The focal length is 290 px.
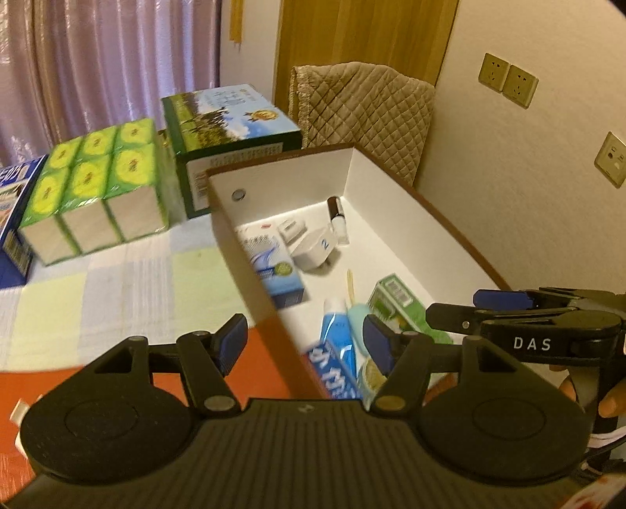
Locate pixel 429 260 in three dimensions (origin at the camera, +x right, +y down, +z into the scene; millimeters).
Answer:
(171, 15, 382)

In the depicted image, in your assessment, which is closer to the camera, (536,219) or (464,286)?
(464,286)

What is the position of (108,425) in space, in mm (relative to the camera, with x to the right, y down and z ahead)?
(-43, 38, 44)

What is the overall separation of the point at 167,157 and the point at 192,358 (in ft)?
1.44

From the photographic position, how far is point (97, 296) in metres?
0.33

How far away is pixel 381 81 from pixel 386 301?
546 mm

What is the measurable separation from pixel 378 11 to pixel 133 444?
77.8 cm

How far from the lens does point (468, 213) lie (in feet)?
2.53

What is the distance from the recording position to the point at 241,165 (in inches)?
14.60

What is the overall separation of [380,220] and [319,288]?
0.507 feet

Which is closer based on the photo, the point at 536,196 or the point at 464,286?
the point at 464,286

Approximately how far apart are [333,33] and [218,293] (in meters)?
0.58

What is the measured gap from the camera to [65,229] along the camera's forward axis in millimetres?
324

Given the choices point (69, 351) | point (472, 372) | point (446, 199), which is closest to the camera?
point (472, 372)

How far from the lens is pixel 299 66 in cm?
52.8

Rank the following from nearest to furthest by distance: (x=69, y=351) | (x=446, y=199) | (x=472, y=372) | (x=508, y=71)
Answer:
(x=472, y=372) < (x=69, y=351) < (x=508, y=71) < (x=446, y=199)

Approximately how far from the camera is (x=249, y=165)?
0.38 meters

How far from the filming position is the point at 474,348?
0.08 m

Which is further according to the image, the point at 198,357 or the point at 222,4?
the point at 222,4

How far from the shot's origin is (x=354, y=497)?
35 millimetres

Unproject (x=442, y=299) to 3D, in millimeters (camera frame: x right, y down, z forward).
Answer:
(193, 71, 377)

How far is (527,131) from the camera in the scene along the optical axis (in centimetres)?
51.7

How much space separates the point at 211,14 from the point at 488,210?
52.17 inches
